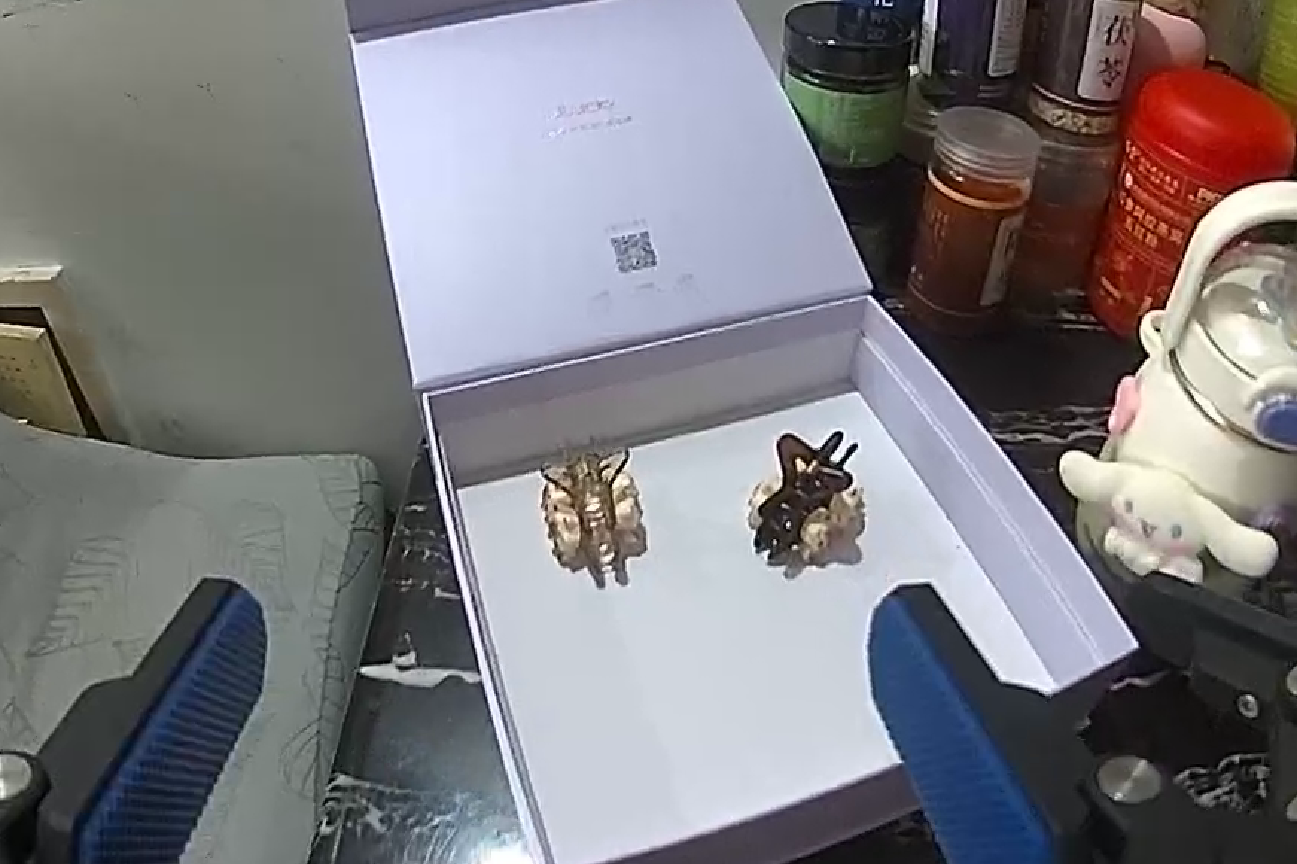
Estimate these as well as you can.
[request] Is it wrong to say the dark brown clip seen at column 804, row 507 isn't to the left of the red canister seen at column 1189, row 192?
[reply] yes
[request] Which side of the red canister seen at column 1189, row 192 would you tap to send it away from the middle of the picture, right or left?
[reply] left
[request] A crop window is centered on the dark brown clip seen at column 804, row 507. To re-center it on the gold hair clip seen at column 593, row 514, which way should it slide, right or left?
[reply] left
